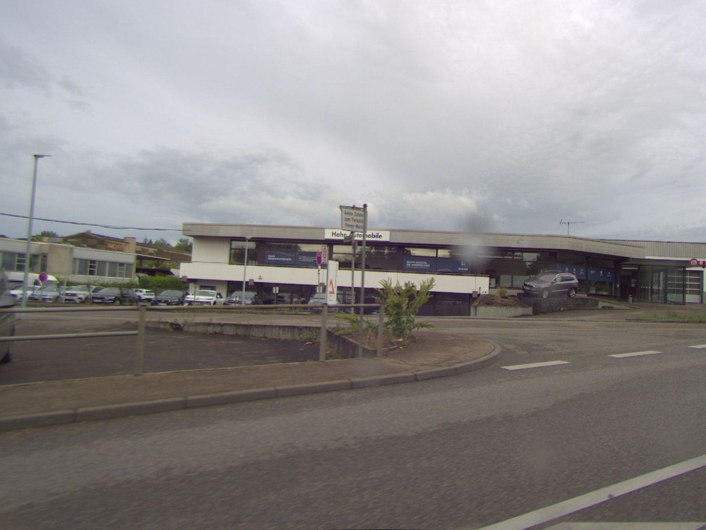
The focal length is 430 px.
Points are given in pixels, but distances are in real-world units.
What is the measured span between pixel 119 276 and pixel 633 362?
73049mm

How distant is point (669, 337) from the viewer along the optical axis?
10344 mm

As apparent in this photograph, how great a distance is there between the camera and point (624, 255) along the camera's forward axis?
33953 millimetres

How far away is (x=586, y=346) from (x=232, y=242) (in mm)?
34624

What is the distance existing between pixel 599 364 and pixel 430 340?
3.16 meters

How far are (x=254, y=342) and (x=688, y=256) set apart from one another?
35.7 m

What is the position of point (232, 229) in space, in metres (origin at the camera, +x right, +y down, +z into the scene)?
(-9.95, -2.89, 36.85)

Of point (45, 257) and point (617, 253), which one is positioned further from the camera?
point (45, 257)

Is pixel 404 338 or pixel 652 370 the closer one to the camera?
pixel 652 370

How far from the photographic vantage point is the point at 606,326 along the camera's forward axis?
13.3m

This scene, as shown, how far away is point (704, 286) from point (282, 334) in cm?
4430

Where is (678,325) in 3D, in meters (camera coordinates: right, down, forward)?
(10.52, 1.86, 13.40)

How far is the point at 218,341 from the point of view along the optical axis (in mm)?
11820

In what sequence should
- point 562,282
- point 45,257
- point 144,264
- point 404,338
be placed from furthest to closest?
1. point 144,264
2. point 45,257
3. point 562,282
4. point 404,338

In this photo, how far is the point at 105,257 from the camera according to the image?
66.4m

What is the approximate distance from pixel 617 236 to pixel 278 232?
32.4 meters

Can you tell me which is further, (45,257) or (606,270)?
(45,257)

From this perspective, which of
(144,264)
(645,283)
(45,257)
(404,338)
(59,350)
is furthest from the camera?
(144,264)

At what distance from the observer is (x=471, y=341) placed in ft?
28.5

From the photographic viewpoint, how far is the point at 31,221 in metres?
17.3

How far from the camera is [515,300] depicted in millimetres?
29367

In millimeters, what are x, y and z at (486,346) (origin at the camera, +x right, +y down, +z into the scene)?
(2608, 1517, 8336)

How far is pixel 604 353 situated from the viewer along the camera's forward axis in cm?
816
